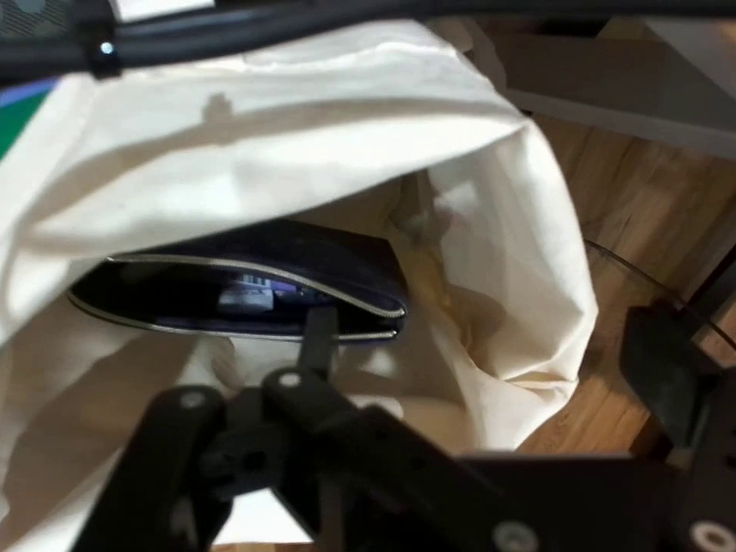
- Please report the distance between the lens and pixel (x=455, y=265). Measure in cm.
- Looks like 33.8 centimetres.
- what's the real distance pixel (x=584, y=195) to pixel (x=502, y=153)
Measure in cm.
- Roughly 132.7 centimetres in a straight line.
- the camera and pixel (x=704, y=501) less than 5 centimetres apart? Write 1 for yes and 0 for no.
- 0
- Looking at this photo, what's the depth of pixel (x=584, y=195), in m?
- Pixel (x=584, y=195) sits about 1.397 metres away.
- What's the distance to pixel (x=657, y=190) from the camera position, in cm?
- 145.7 centimetres, roughly.
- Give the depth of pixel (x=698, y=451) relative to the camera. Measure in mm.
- Roughly 88 millimetres from the viewpoint.
